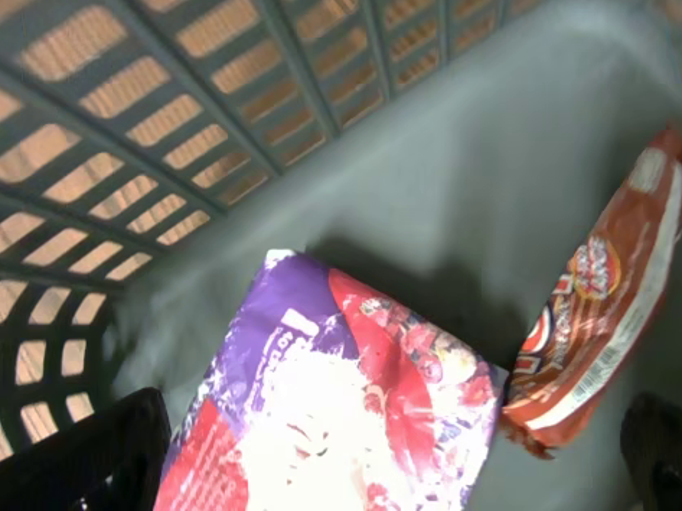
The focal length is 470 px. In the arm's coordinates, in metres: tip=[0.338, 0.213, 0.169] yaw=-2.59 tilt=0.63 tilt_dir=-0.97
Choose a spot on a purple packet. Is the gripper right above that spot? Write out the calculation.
Purple packet: at (332, 403)
Going straight down, the gripper lands at: (398, 375)
Gap right in the picture ≈ -0.025 m
Gap up in the picture ≈ -0.010 m
Picture right, in the arm's axes = (cos(yaw), sin(yaw)) = (cos(-2.59), sin(-2.59)) = (-0.852, -0.524)
Picture up, in the arm's axes = (-sin(yaw), cos(yaw)) = (0.524, -0.852)
Move = gap right × picture right + gap up × picture up = -0.025 × (-0.852, -0.524) + (-0.010) × (0.524, -0.852) = (0.016, 0.022) m
Target = tip + move = (0.338, 0.213) + (0.016, 0.022) = (0.354, 0.235) m
Distance to move = √(0.016² + 0.022²) = 0.027 m
Lined up (within 0.02 m)? 0.027 ≥ 0.02, so no
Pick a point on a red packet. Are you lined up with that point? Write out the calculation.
Red packet: at (607, 331)
Going straight down, the gripper lands at: (398, 375)
Gap right in the picture ≈ 0.097 m
Gap up in the picture ≈ 0.018 m
Picture right, in the arm's axes = (cos(yaw), sin(yaw)) = (cos(-2.59), sin(-2.59)) = (-0.852, -0.524)
Picture up, in the arm's axes = (-sin(yaw), cos(yaw)) = (0.524, -0.852)
Move = gap right × picture right + gap up × picture up = 0.097 × (-0.852, -0.524) + 0.018 × (0.524, -0.852) = (-0.073, -0.066) m
Target = tip + move = (0.338, 0.213) + (-0.073, -0.066) = (0.265, 0.147) m
Distance to move = √((-0.073)² + (-0.066)²) = 0.098 m
Lined up (within 0.02 m)? 0.098 ≥ 0.02, so no
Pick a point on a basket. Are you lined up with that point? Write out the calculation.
Basket: at (215, 149)
Going straight down, the gripper lands at: (398, 375)
Gap right in the picture ≈ -0.078 m
Gap up in the picture ≈ 0.094 m
Picture right, in the arm's axes = (cos(yaw), sin(yaw)) = (cos(-2.59), sin(-2.59)) = (-0.852, -0.524)
Picture up, in the arm's axes = (-sin(yaw), cos(yaw)) = (0.524, -0.852)
Move = gap right × picture right + gap up × picture up = -0.078 × (-0.852, -0.524) + 0.094 × (0.524, -0.852) = (0.116, -0.039) m
Target = tip + move = (0.338, 0.213) + (0.116, -0.039) = (0.454, 0.174) m
Distance to move = √(0.116² + (-0.039)²) = 0.122 m
Lined up (within 0.02 m)? 0.122 ≥ 0.02, so no
